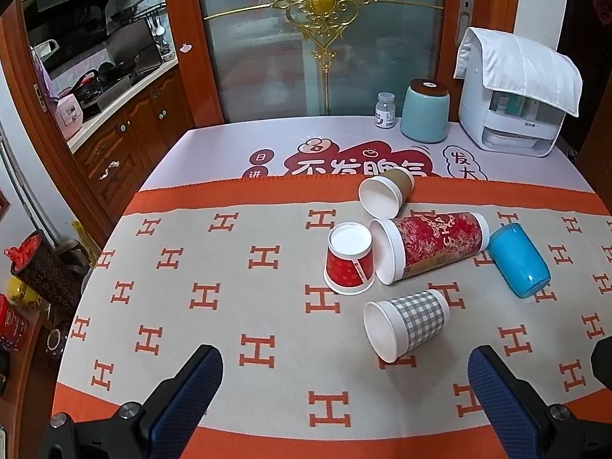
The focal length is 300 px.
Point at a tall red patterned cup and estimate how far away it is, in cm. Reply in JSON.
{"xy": [409, 246], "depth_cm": 35.2}
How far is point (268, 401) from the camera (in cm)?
30.9
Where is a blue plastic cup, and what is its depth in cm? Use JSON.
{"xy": [513, 252], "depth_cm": 37.4}
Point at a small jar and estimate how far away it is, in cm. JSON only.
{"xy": [385, 107], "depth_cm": 63.0}
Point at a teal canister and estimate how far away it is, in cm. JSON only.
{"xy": [428, 101], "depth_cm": 54.8}
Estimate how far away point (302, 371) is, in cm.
33.4
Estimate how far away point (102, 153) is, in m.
1.02
